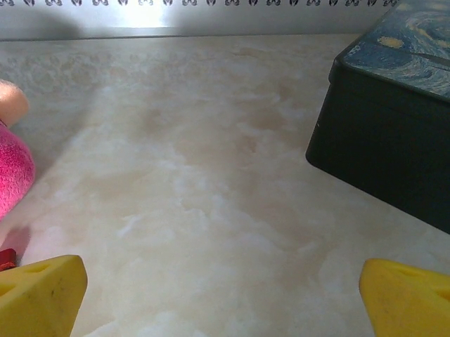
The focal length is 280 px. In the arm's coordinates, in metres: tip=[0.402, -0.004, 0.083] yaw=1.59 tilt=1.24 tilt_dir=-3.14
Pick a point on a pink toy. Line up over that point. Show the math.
Pink toy: pixel (16, 159)
Going straight down, the gripper lands at: (214, 331)
Offset right in the picture ≈ -0.123 m
Offset up in the picture ≈ 0.079 m
Picture right, in the arm's axes = (cos(yaw), sin(yaw)) = (cos(1.59), sin(1.59)) = (-0.019, 1.000)
Picture up, in the arm's axes = (-sin(yaw), cos(yaw)) = (-1.000, -0.019)
Move = offset right × picture right + offset up × picture up = -0.123 × (-0.019, 1.000) + 0.079 × (-1.000, -0.019) = (-0.077, -0.125) m
Goal = tip + move = (0.402, -0.004) + (-0.077, -0.125) = (0.325, -0.129) m
Distance to move = √((-0.077)² + (-0.125)²) = 0.147 m
Lined up before moving (within 0.02 m)? 0.147 ≥ 0.02, so no
